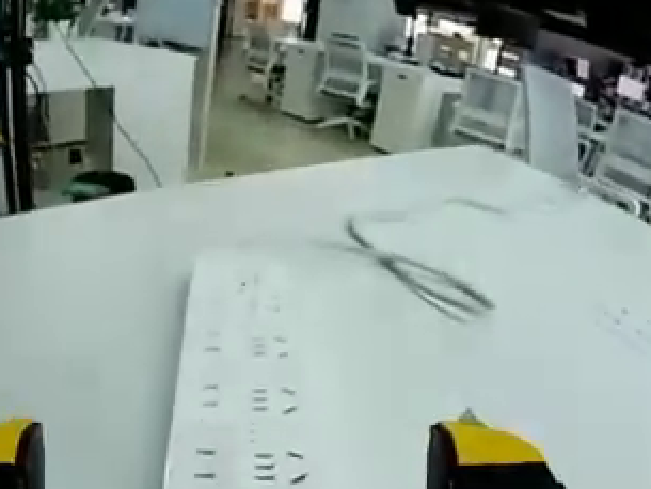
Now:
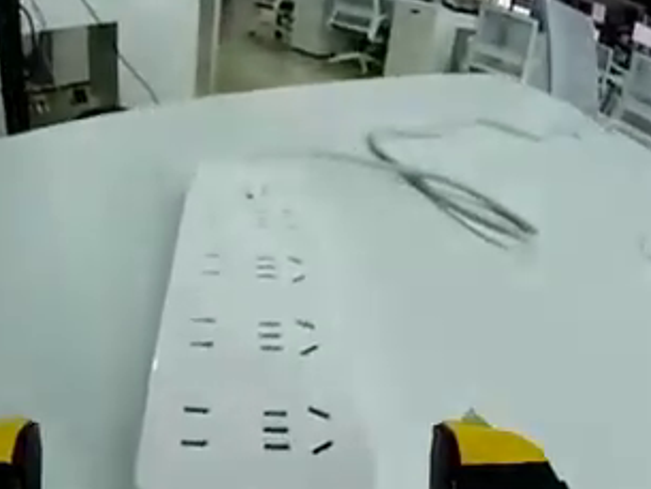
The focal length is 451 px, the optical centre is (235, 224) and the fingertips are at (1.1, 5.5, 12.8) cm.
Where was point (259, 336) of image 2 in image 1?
[252, 399]
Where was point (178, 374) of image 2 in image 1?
[191, 426]
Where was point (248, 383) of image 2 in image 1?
[244, 433]
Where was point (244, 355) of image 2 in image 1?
[240, 413]
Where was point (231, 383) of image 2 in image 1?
[231, 433]
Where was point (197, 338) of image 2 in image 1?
[205, 400]
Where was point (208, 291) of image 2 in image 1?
[211, 364]
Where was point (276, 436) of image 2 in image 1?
[265, 471]
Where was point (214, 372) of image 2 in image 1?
[218, 425]
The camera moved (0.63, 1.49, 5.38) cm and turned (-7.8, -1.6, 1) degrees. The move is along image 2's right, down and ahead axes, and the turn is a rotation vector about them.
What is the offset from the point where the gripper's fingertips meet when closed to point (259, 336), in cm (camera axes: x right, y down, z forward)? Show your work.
In image 1: (252, 399)
Lens distortion: small
With the camera's turn undone = (252, 399) rotated by (7.8, 1.6, -1) degrees = (266, 331)
Parallax in x = 266 - 259 = 7 px, too small to triangulate
Depth ≈ 16.3 cm
Right of the camera = (x - centre x) · depth / focal length = (259 - 235) · 16.3 / 451 = 0.9 cm
Down from the camera = (y - centre y) · depth / focal length = (336 - 224) · 16.3 / 451 = 4.0 cm
From the fingertips = (right, down, depth) - fingertips = (0.9, 4.0, 16.3) - (1.1, 5.5, 12.8) = (-0.2, -1.5, 3.5) cm
If I closed now, would that point be between the fingertips? no
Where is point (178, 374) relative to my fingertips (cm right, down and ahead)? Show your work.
In image 1: (191, 426)
Lens distortion: noticeable, but triangulation still works here
With the camera's turn undone = (191, 426) rotated by (7.8, 1.6, -1) degrees = (208, 356)
Parallax in x = 208 - 178 = 30 px
Pixels from centre = 208 - 235 = -27 px
Depth = (focal length · move right - pixels from centre · move ahead) / parallax = (451 · 0.63 - (-27) · 5.38) / 30 = (284.13 - (-145.26)) / 30 = 429.39 / 30 = 14.3 cm
Right of the camera ≈ -1.9 cm
Down from the camera ≈ 5.0 cm
From the fingertips = (right, down, depth) - fingertips = (-1.9, 5.0, 14.3) - (1.1, 5.5, 12.8) = (-3.0, -0.5, 1.5) cm
If I closed now, would that point be between the fingertips? no
